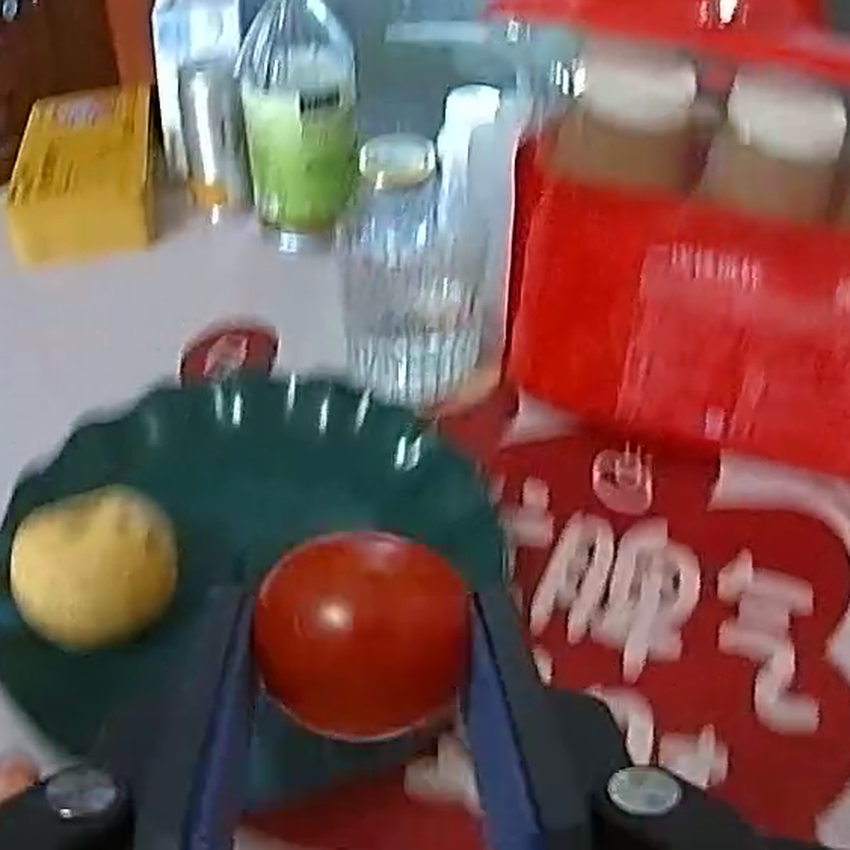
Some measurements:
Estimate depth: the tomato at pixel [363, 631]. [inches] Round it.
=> Approximately 4 inches.
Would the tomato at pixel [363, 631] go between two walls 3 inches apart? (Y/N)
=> Y.
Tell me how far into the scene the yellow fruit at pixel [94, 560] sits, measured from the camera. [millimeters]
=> Approximately 368 millimeters.
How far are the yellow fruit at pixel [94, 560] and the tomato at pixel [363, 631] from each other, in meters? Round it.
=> Approximately 0.29 meters.
